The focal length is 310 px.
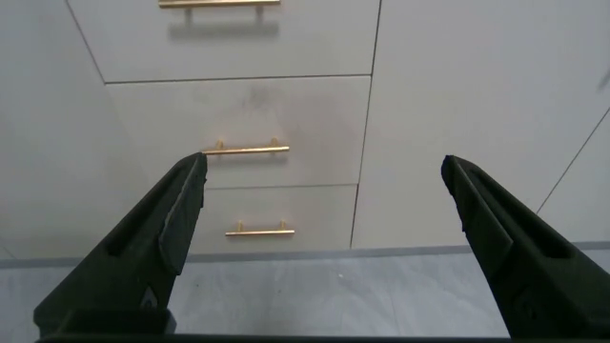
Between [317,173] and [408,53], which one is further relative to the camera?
[317,173]

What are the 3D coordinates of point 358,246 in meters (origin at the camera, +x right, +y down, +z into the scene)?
(0.146, 0.202, 0.828)

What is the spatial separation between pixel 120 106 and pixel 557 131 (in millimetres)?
796

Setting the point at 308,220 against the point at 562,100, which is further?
the point at 308,220

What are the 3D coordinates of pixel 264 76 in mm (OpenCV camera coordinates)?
(-63, -152, 507)

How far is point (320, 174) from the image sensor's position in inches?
26.11

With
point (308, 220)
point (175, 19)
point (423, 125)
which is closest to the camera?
point (175, 19)

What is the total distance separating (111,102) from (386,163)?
51.5 cm

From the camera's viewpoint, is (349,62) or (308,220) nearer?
(349,62)

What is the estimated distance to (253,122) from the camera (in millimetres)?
563

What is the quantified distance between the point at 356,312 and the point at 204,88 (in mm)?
584

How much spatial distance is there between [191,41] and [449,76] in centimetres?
41.6

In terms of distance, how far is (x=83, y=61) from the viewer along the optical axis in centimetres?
47.4

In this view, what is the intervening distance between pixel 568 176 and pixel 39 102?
3.369 feet

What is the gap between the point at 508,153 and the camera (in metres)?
0.63

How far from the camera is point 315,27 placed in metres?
0.46

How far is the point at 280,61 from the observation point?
0.49m

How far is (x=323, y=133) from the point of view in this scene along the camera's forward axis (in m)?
0.59

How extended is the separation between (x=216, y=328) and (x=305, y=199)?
1.173 feet

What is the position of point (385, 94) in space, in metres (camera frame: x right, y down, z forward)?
(0.142, -0.130, 0.541)

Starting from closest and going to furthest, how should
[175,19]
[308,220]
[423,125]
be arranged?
[175,19] → [423,125] → [308,220]

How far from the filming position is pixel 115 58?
1.555 ft

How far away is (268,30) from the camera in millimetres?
459
